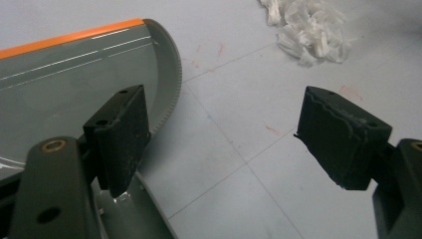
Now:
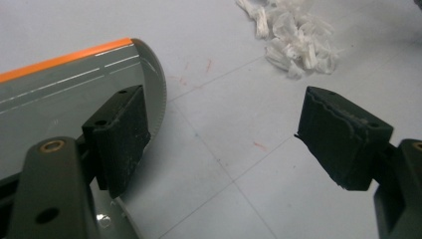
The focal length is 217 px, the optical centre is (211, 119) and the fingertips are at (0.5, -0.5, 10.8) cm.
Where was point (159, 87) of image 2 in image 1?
[174, 68]
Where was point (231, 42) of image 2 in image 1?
[243, 27]
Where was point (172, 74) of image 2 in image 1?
[184, 56]
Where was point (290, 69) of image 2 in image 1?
[301, 56]
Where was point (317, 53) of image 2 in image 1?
[329, 41]
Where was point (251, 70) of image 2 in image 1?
[263, 56]
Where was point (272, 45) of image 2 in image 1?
[284, 32]
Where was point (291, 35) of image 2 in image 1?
[304, 21]
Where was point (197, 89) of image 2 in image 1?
[209, 72]
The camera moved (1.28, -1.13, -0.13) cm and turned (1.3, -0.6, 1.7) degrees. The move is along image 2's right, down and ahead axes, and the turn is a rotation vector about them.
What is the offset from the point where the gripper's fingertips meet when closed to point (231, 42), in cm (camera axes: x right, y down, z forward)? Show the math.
In image 1: (243, 27)
Lens distortion: small
Without the rotation = (243, 27) rotated by (-1.3, 0.6, -1.7) degrees = (242, 32)
Parallax in x = 242 - 231 = 11 px
Pixels from centre = 242 - 211 = 31 px
Depth = (focal length * move right - pixels from centre * move ahead) / parallax = (217 * 1.28 - 31 * (-0.13)) / 11 = (277.76 - (-4.03)) / 11 = 281.79 / 11 = 25.6 cm
Right of the camera = (x - centre x) * depth / focal length = (231 - 211) * 25.6 / 217 = 2.4 cm
Down from the camera = (y - centre y) * depth / focal length = (42 - 119) * 25.6 / 217 = -9.1 cm
Offset = (right, down, depth) - fingertips = (2.4, -9.1, 25.6) - (0.5, -0.5, 10.8) = (1.9, -8.6, 14.8) cm
Would the fingertips close on that exact spot? no
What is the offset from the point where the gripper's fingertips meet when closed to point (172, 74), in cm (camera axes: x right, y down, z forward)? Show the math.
In image 1: (184, 56)
Lens distortion: small
Without the rotation = (184, 56) rotated by (-1.3, 0.6, -1.7) degrees = (185, 62)
Parallax in x = 185 - 172 = 13 px
Pixels from centre = 185 - 211 = -26 px
Depth = (focal length * move right - pixels from centre * move ahead) / parallax = (217 * 1.28 - (-26) * (-0.13)) / 13 = (277.76 - 3.38) / 13 = 274.38 / 13 = 21.1 cm
Right of the camera = (x - centre x) * depth / focal length = (172 - 211) * 21.1 / 217 = -3.8 cm
Down from the camera = (y - centre y) * depth / focal length = (74 - 119) * 21.1 / 217 = -4.4 cm
Offset = (right, down, depth) - fingertips = (-3.8, -4.4, 21.1) - (0.5, -0.5, 10.8) = (-4.3, -3.9, 10.3) cm
Would the fingertips close on that exact spot? no
